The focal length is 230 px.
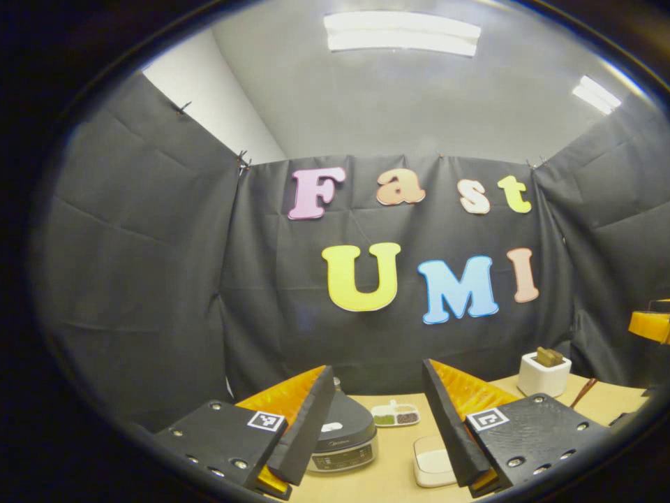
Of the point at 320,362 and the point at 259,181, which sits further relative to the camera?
the point at 259,181

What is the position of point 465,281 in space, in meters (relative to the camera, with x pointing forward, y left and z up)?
(0.888, -0.593, -0.162)

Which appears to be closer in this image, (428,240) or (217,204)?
(428,240)

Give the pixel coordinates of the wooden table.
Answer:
(384,476)

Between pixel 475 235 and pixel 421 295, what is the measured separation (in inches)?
17.88

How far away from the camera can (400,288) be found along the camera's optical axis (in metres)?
0.942

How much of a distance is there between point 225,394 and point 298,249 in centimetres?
95.1

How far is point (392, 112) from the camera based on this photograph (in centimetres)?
213.0

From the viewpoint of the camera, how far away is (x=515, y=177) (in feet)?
3.419

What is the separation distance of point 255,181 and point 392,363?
1.359m

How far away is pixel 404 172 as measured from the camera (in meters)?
1.146

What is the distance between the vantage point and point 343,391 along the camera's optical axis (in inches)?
32.74

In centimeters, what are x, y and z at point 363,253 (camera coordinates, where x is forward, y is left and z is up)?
(101.7, -12.9, -1.3)

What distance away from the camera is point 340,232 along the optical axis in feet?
3.523

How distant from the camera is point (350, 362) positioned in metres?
0.870

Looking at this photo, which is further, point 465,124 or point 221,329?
point 465,124

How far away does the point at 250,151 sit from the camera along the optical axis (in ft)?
7.464

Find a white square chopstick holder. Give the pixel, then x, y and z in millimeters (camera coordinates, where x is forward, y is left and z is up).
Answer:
(543, 374), at (329, -582, -426)

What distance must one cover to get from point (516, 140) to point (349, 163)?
2662 millimetres

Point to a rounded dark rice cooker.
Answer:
(346,437)
